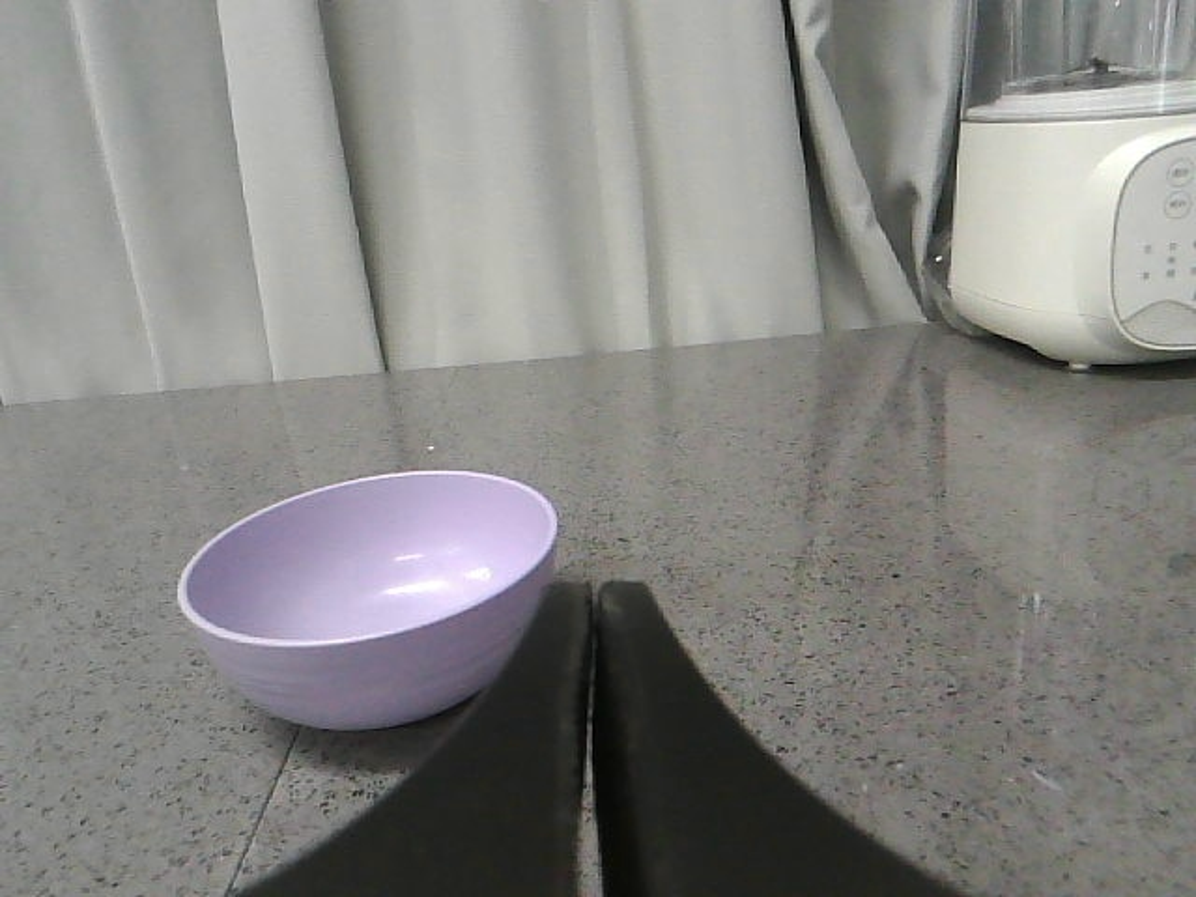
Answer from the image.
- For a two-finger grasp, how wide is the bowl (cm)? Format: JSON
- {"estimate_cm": 11.5}
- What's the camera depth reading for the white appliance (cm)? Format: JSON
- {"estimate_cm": 58.2}
